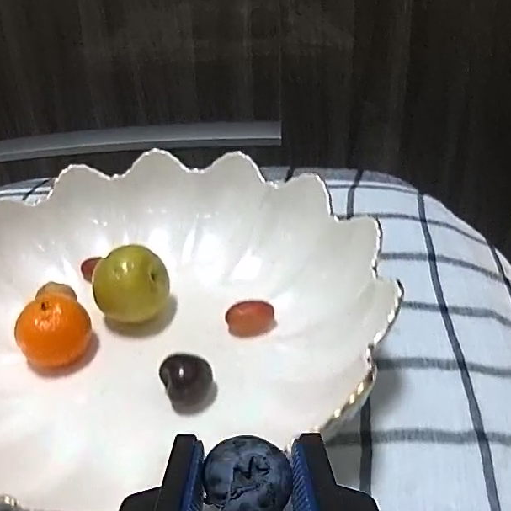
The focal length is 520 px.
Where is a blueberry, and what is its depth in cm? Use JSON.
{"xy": [246, 476], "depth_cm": 10.4}
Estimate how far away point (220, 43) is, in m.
0.642
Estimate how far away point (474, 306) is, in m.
0.325
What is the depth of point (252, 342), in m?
0.308
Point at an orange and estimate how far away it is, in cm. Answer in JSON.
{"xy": [54, 327], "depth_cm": 28.0}
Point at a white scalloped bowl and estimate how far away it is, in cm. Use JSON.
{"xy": [63, 445], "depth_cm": 25.5}
